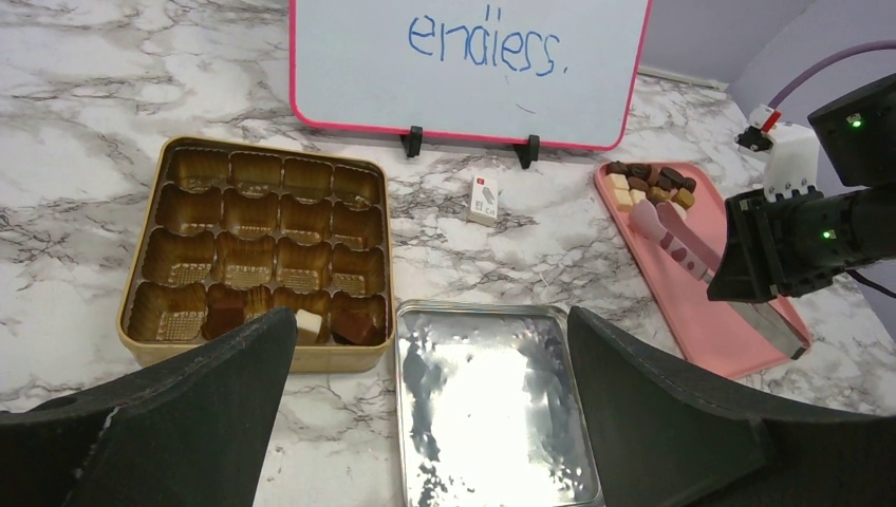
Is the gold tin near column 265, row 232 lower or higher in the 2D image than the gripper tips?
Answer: higher
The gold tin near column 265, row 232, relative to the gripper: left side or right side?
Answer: left
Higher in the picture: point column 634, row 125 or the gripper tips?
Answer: point column 634, row 125
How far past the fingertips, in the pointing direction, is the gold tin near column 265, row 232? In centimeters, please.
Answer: 19.0 centimeters
